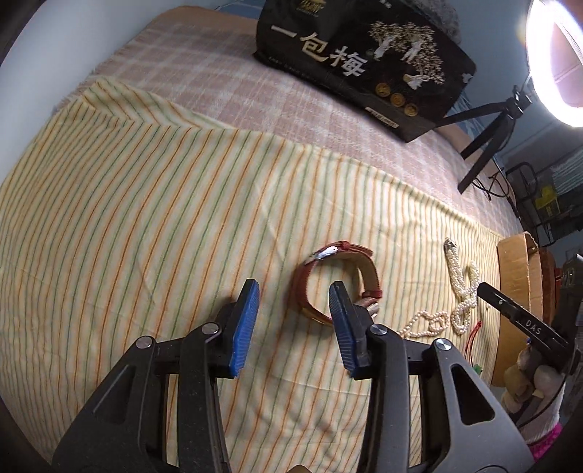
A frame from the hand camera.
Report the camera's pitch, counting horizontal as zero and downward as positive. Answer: 65 deg
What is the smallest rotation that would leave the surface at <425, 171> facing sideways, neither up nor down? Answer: 90 deg
